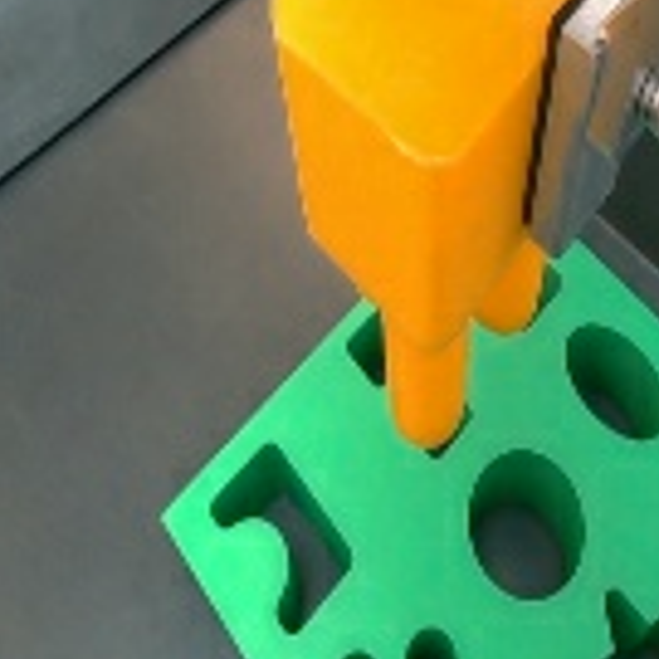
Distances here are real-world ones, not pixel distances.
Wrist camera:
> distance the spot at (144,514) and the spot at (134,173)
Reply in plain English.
Roughly 178 mm.
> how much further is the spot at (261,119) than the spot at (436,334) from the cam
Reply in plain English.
383 mm behind.
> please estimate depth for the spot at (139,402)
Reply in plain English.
The camera is 442 mm from the spot at (139,402).
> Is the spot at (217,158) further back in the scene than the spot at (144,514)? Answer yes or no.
yes
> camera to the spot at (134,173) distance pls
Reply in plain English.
That's 507 mm.
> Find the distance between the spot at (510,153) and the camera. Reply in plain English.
112 mm from the camera.
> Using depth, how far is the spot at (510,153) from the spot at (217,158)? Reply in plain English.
I get 412 mm.
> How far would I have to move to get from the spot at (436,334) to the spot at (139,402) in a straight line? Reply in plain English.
Roughly 333 mm in a straight line.
